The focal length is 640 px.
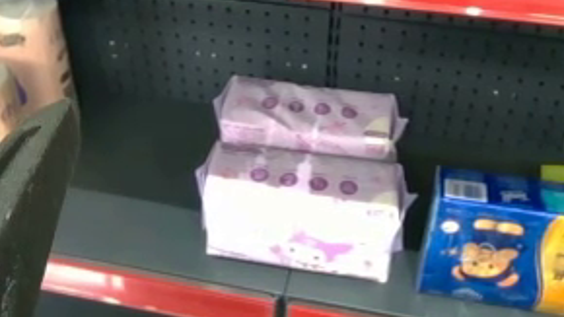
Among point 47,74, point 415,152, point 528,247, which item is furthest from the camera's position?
point 415,152

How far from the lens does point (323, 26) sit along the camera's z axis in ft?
2.53

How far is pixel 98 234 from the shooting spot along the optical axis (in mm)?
706

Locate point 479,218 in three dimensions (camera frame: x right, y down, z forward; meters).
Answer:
(0.183, 0.056, 0.595)

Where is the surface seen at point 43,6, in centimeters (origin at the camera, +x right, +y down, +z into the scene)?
(-26.3, -16.7, 69.7)

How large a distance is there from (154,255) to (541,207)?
394 mm

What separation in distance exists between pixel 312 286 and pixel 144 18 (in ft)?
1.31

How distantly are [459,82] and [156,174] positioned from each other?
15.29 inches

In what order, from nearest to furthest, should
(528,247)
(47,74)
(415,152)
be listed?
(528,247) < (47,74) < (415,152)

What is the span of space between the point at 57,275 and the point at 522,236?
1.551ft

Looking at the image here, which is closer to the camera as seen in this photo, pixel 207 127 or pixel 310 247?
pixel 310 247

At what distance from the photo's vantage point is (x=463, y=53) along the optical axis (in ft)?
2.49

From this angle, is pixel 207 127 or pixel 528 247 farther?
pixel 207 127

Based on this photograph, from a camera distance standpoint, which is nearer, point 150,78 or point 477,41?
point 477,41

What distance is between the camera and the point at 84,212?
2.385ft

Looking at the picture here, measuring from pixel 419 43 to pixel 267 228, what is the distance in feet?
0.97

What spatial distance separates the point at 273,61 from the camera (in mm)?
812

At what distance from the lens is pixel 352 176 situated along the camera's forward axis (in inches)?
26.17

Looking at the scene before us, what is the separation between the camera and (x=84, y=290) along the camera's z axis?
26.57 inches

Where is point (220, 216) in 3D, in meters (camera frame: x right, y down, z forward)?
(-0.063, 0.060, 0.654)

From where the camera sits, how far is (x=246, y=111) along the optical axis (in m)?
0.73

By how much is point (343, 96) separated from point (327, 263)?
0.20 meters

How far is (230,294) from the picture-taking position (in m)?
0.66
